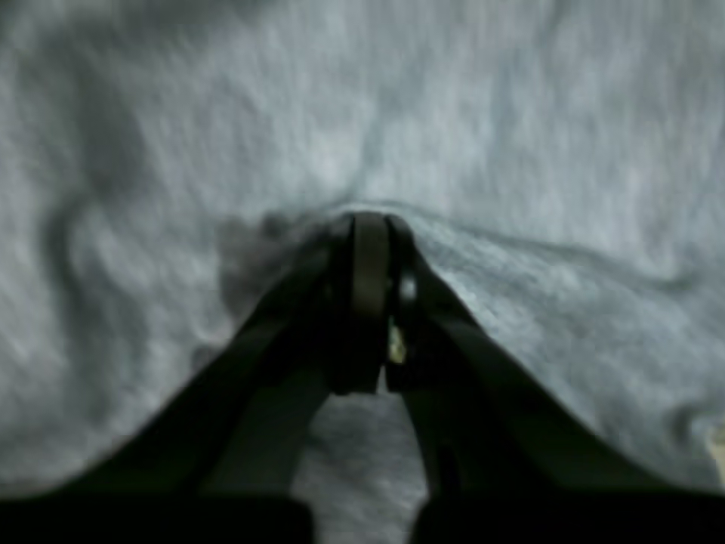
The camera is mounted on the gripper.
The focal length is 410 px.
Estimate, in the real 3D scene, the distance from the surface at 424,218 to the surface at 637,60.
83 mm.
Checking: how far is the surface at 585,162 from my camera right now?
135 mm.
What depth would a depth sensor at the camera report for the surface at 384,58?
117 mm.
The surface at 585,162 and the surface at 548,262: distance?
35 mm.
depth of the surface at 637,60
129 mm.
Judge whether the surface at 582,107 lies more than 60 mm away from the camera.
Yes.
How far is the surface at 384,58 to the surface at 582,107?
66 mm.
